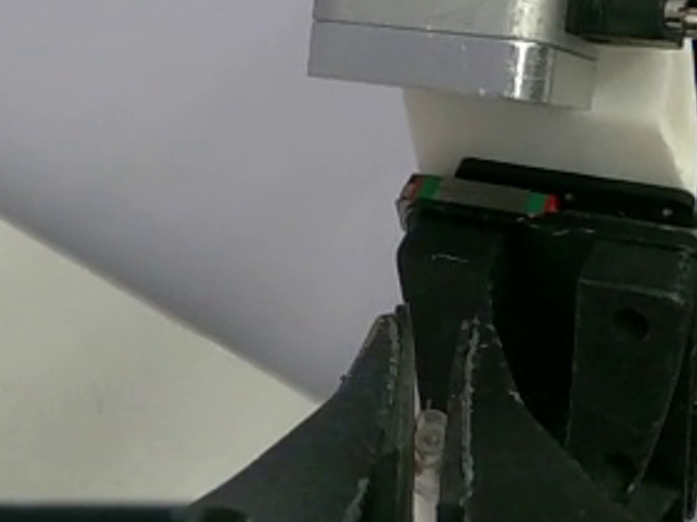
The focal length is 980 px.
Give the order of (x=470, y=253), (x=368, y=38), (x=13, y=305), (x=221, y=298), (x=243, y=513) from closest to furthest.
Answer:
(x=243, y=513)
(x=368, y=38)
(x=470, y=253)
(x=13, y=305)
(x=221, y=298)

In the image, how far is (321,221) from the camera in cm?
81.9

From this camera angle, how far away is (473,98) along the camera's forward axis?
193 mm

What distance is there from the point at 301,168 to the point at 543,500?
730mm

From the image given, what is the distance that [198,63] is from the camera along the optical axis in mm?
786

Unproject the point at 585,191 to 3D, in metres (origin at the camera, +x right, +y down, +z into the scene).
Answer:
(0.048, -0.014, 0.193)

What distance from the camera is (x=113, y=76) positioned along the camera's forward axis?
0.812 m

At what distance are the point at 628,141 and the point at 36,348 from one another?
2.084ft

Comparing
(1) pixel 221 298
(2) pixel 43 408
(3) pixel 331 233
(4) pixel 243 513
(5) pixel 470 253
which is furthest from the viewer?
(1) pixel 221 298

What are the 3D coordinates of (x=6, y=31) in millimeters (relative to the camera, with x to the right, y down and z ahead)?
(-272, -185, 821)

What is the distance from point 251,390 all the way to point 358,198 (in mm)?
177

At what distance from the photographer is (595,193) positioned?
19.2 centimetres

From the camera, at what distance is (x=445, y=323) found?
195 millimetres

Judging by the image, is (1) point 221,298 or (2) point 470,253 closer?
(2) point 470,253

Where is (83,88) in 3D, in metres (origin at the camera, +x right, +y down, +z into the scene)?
(-0.212, -0.141, 0.825)

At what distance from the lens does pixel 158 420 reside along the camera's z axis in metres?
0.742

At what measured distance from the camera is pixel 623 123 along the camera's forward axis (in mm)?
177

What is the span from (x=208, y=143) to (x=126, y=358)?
0.182 metres

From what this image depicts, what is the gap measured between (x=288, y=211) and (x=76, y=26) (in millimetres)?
221

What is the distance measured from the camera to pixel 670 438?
0.210 m

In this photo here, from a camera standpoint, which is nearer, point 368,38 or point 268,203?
point 368,38

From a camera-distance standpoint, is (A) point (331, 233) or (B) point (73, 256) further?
(B) point (73, 256)

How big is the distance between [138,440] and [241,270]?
193mm
